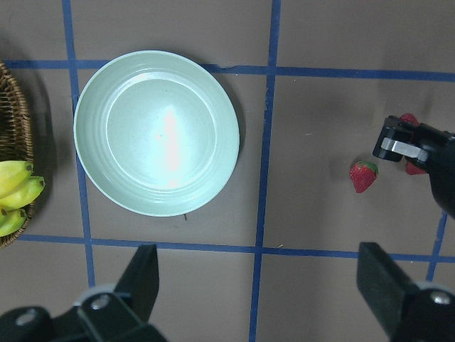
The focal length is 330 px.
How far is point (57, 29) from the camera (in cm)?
38.8
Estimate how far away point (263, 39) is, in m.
0.38
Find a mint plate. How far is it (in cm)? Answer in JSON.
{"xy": [92, 172], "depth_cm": 41.2}
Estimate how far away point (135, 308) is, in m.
0.11
